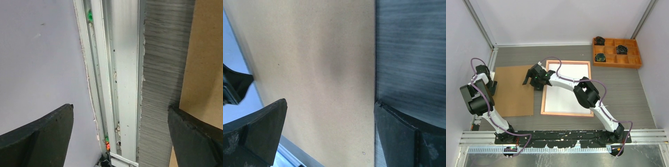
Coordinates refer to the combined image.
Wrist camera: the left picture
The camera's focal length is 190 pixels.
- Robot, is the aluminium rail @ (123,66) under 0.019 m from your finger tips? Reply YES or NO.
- NO.
